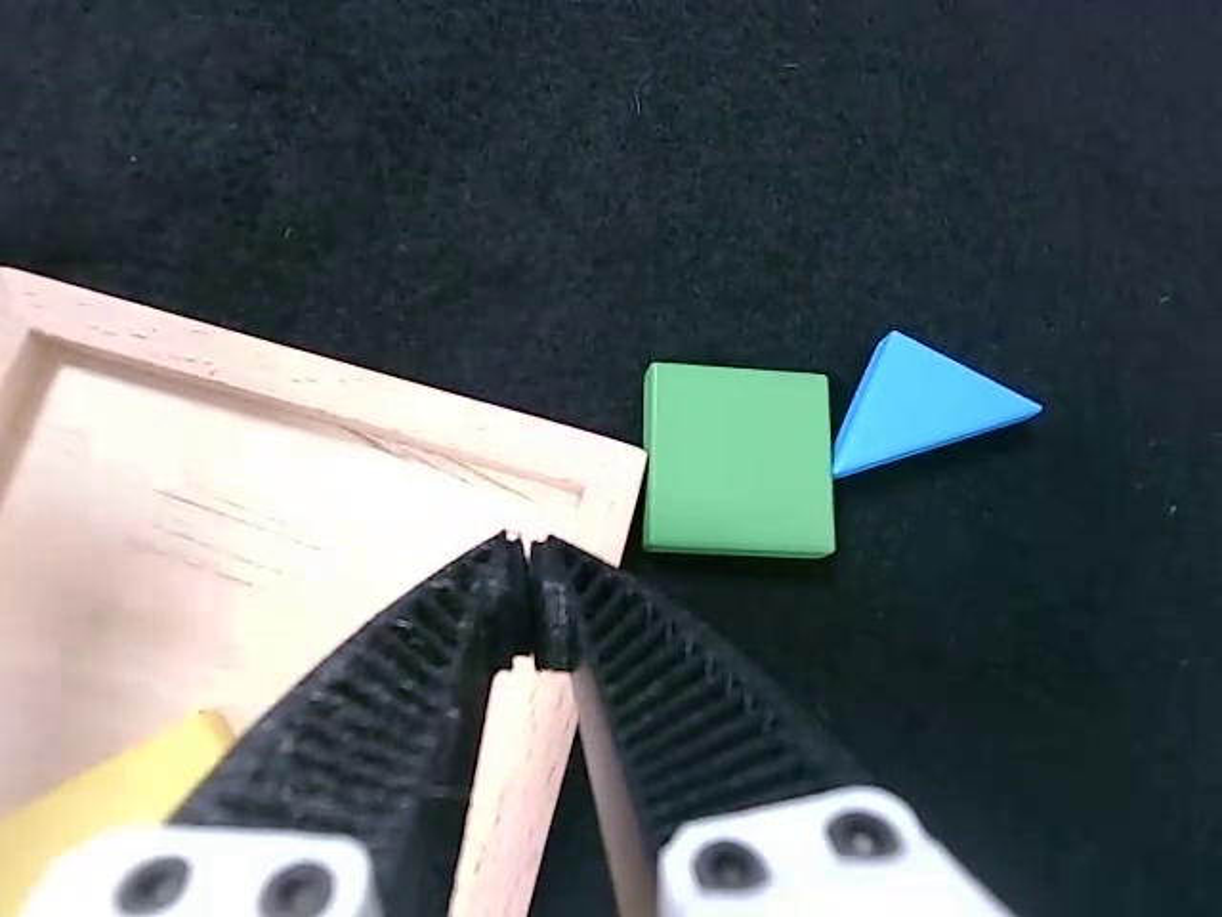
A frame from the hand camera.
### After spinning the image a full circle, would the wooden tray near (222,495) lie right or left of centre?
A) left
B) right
A)

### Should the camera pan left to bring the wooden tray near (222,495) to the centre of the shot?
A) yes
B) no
A)

